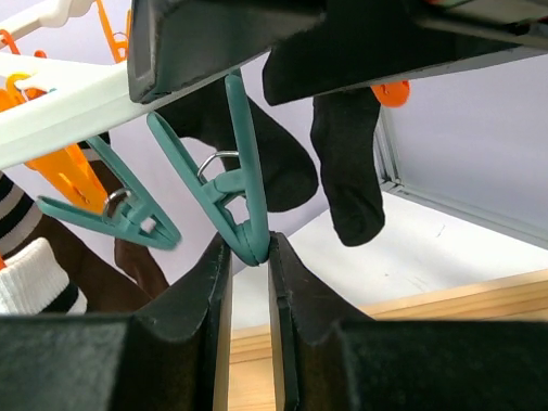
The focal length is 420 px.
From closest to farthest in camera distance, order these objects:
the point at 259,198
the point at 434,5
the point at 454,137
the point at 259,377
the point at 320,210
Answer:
the point at 434,5, the point at 259,198, the point at 259,377, the point at 454,137, the point at 320,210

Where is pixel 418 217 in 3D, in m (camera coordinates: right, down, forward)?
(0.241, 0.020, 0.714)

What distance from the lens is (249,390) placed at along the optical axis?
1.766ft

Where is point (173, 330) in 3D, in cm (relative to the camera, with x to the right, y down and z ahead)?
(-1.7, 2.0, 6.9)

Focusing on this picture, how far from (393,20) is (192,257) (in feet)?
2.087

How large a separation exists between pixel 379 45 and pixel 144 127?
52.8 centimetres

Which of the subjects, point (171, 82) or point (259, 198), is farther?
point (259, 198)

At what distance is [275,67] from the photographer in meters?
0.135

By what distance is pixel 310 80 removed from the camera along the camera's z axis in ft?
0.408

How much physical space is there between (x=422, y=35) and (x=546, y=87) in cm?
54.0

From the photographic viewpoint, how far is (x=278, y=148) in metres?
0.422

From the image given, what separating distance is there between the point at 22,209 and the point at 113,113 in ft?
0.720

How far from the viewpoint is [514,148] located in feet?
2.013

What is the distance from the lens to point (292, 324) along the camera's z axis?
7.5 cm

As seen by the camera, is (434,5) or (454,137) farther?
(454,137)

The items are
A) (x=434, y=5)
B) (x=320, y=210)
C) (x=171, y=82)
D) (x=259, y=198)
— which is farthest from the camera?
(x=320, y=210)

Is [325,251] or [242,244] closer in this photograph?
[242,244]

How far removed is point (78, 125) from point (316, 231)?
0.677 meters

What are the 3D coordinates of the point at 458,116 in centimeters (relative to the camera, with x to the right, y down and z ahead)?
(29.2, -14.1, 67.1)

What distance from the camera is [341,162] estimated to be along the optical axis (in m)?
0.342

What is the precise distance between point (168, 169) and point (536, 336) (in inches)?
24.39

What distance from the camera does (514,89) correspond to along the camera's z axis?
1.847 ft

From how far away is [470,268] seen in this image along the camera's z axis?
1.935 ft
